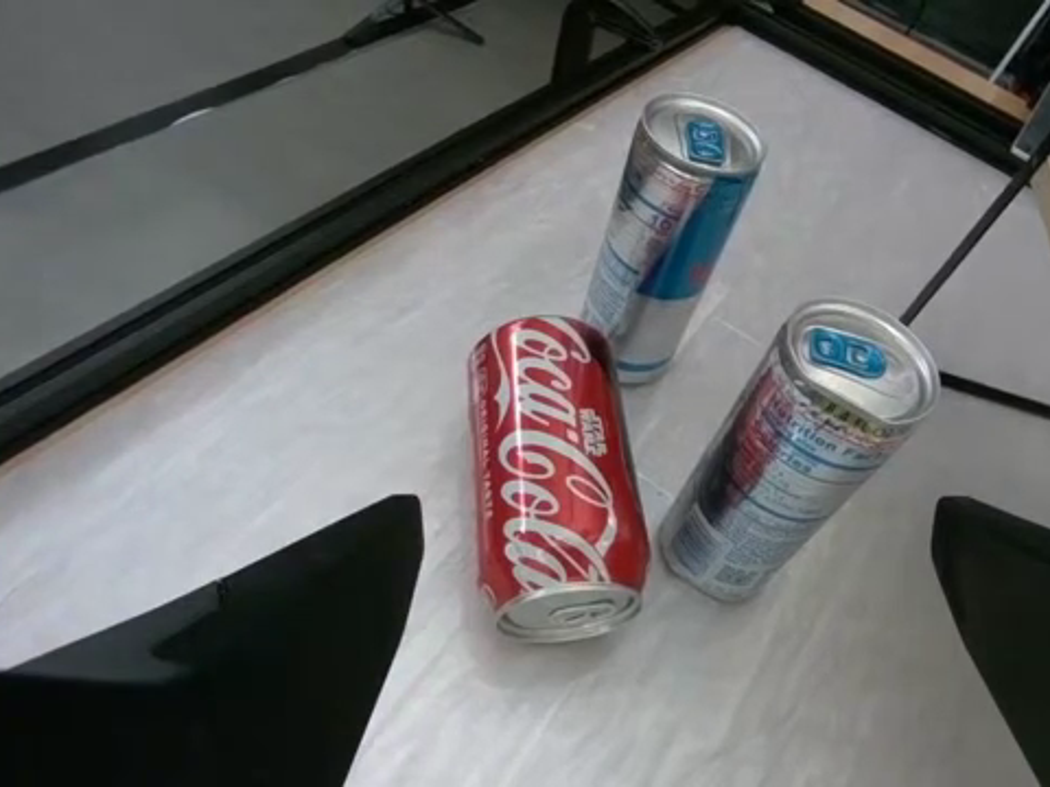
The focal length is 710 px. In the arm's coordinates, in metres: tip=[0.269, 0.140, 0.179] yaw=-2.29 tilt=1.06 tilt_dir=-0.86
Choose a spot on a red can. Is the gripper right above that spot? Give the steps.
Red can: pixel (561, 521)
Where the gripper would land: (511, 780)
Offset right in the picture ≈ 0.002 m
Offset up in the picture ≈ 0.067 m
Picture right, in the arm's axes = (cos(yaw), sin(yaw)) = (cos(-2.29), sin(-2.29)) = (-0.659, -0.752)
Picture up, in the arm's axes = (-sin(yaw), cos(yaw)) = (0.752, -0.659)
Move = offset right × picture right + offset up × picture up = 0.002 × (-0.659, -0.752) + 0.067 × (0.752, -0.659) = (0.049, -0.046) m
Goal = tip + move = (0.269, 0.140) + (0.049, -0.046) = (0.318, 0.094) m
Distance to move = √(0.049² + (-0.046)²) = 0.067 m
Lined up (within 0.02 m)? 0.067 ≥ 0.02, so no
